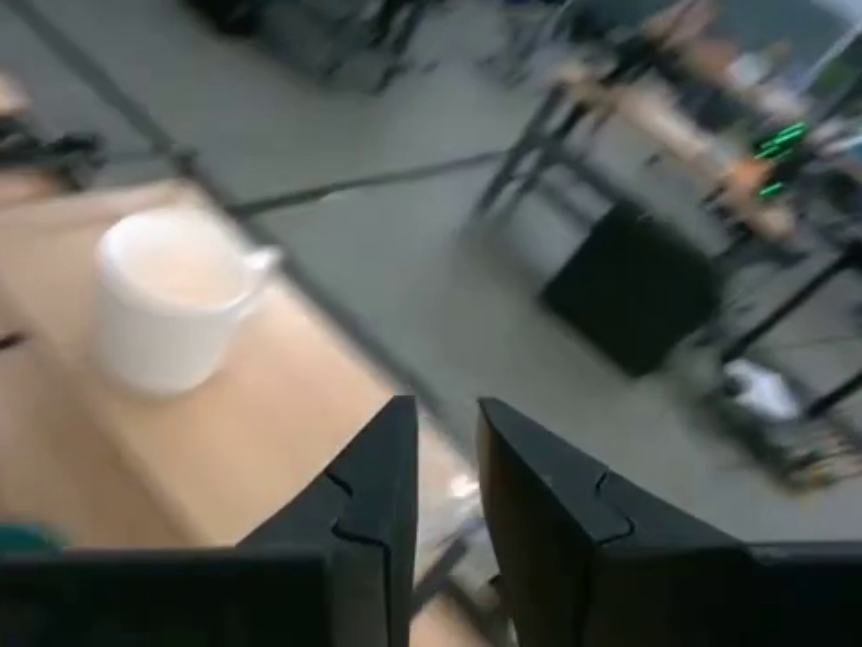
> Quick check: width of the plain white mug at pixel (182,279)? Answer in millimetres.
84
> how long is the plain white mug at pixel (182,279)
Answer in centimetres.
11.9
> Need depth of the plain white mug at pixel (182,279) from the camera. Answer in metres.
0.345
